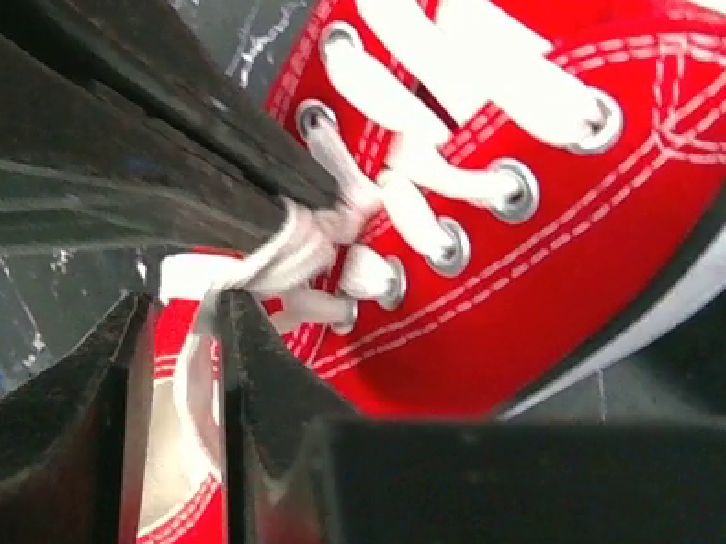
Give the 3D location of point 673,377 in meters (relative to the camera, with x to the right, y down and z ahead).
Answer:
(0.059, 0.020, 0.170)

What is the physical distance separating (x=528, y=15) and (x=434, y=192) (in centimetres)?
3.3

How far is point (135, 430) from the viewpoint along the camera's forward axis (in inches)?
4.19

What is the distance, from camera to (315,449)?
0.114 feet

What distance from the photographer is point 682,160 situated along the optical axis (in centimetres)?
12.1

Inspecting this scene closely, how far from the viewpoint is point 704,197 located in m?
0.125

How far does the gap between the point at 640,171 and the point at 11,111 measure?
0.290ft

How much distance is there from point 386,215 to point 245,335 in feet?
0.156

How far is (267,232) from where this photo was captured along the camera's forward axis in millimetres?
137

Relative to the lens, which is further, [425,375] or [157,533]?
[157,533]

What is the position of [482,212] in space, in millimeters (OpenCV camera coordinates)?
(19, -10, 137)

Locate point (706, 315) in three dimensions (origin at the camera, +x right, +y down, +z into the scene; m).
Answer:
(0.063, 0.008, 0.163)

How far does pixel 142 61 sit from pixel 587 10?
0.066 metres

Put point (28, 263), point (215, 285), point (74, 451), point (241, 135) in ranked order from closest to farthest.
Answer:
point (74, 451), point (241, 135), point (215, 285), point (28, 263)

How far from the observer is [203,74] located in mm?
118

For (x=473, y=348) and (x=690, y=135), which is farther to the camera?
(x=473, y=348)

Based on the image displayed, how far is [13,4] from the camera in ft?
0.309

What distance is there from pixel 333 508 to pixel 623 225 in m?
0.104

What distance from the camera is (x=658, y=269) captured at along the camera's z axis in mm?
134

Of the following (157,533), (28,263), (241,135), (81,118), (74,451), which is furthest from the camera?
(28,263)

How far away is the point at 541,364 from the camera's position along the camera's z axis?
14.9 centimetres

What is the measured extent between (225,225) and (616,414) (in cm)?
9.6

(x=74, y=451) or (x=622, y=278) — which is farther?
(x=622, y=278)
